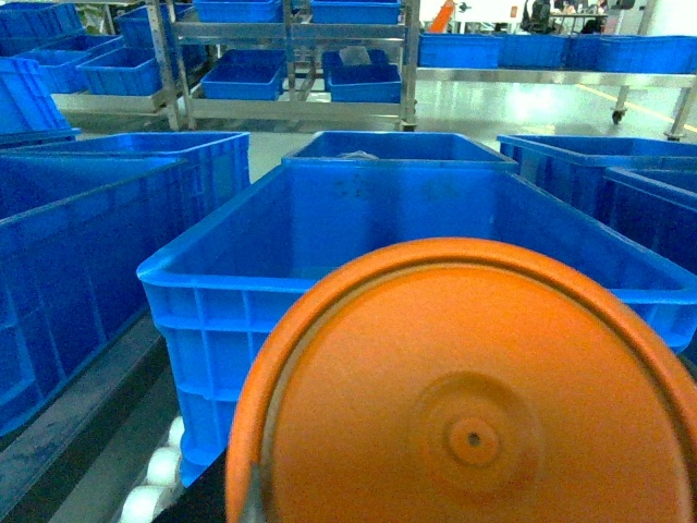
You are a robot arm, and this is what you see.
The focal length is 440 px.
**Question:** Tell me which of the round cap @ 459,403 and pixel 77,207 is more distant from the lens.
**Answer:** pixel 77,207

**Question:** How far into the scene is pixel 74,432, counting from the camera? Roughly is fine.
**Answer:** approx. 33 cm

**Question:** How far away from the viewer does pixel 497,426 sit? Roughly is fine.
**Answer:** approx. 10 cm

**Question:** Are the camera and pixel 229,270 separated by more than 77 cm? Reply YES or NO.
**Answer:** NO

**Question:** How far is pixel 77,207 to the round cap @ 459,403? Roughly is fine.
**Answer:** approx. 44 cm

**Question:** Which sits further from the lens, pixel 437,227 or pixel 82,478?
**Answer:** pixel 437,227

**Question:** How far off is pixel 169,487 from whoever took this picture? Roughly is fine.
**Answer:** approx. 32 cm

